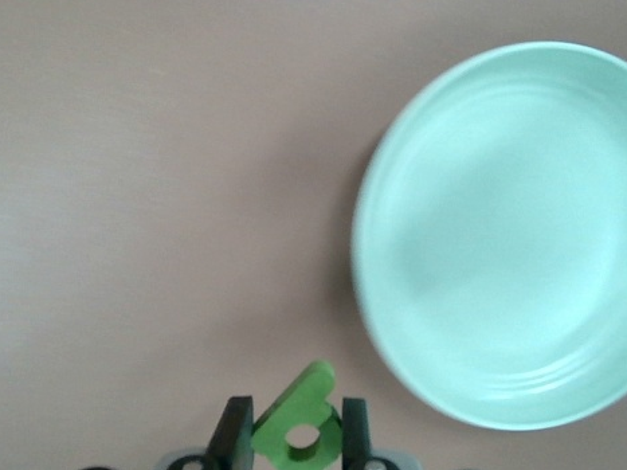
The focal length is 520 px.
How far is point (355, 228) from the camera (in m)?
0.24
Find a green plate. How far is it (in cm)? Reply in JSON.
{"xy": [532, 249], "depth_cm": 28.5}
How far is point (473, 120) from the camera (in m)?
0.27
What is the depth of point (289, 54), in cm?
25.4
